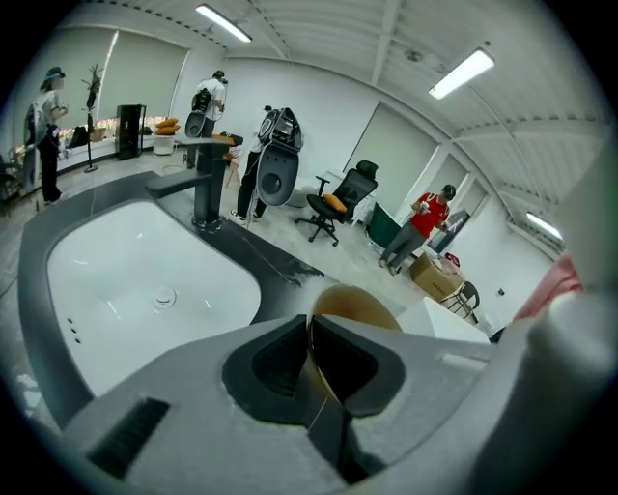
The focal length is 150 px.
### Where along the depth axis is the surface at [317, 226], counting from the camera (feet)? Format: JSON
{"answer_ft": 7.3}

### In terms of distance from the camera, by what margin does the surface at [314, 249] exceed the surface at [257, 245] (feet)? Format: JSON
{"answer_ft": 4.7}

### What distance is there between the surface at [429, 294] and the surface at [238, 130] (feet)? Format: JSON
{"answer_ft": 17.2}

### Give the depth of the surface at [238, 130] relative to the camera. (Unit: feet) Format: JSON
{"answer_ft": 9.0}

